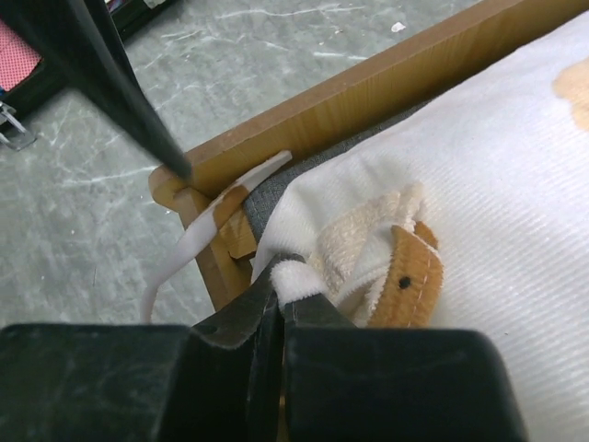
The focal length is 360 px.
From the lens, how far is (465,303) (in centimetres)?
9.4

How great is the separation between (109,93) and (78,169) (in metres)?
0.28

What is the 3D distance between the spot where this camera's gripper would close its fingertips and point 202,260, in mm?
40

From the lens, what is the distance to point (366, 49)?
28.5 centimetres

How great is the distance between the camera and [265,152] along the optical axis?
0.17m

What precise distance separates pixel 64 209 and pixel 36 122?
10.2 cm

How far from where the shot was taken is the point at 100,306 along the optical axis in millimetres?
281

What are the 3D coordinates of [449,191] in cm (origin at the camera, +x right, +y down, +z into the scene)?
(4.3, -0.8, 10.6)

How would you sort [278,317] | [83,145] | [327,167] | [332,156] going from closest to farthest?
[278,317] < [327,167] < [332,156] < [83,145]

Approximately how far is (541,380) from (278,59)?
286 mm

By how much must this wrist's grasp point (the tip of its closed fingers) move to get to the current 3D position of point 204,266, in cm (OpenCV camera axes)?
(-3.8, 0.3, 1.1)

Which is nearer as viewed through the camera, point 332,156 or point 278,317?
point 278,317

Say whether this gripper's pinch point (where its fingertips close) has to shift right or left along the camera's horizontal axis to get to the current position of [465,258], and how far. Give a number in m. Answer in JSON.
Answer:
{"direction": "right", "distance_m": 0.050}

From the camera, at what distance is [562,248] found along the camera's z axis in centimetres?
9.0

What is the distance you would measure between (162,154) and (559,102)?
0.388 ft

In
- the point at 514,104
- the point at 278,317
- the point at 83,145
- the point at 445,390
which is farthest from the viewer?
the point at 83,145

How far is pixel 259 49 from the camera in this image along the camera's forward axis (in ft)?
1.01

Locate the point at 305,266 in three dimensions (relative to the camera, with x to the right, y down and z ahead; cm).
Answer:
(0.1, 1.7, 12.8)

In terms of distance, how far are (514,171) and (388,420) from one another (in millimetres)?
95

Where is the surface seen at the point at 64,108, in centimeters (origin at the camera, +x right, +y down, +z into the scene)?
(-22.4, -10.5, 33.8)

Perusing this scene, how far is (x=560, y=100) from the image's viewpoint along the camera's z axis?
109 millimetres

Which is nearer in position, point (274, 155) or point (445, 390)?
point (445, 390)

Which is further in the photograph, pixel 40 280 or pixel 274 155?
pixel 40 280

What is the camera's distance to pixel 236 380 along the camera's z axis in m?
0.05

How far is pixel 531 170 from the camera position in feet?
0.33

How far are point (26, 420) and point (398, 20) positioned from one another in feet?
1.07

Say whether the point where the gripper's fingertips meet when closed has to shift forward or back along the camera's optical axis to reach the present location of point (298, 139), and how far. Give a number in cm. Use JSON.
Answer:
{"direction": "forward", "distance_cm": 2.7}
